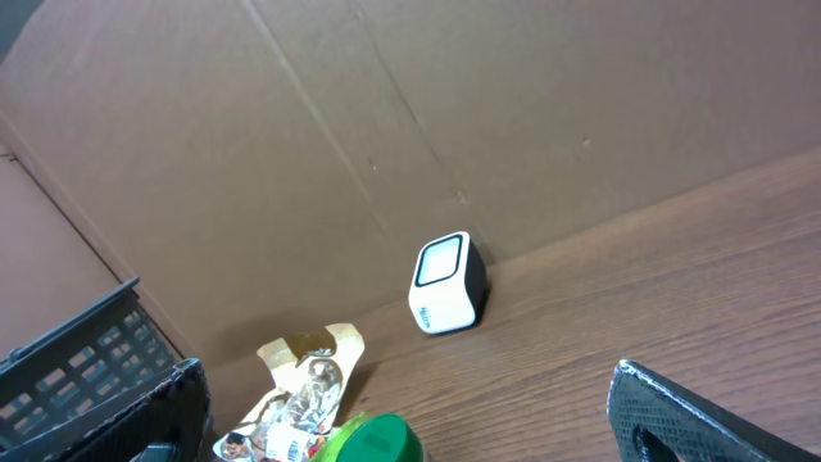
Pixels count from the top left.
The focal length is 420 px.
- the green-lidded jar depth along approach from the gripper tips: 14.8 cm
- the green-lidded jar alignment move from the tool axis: left 1.9 cm; down 20.7 cm
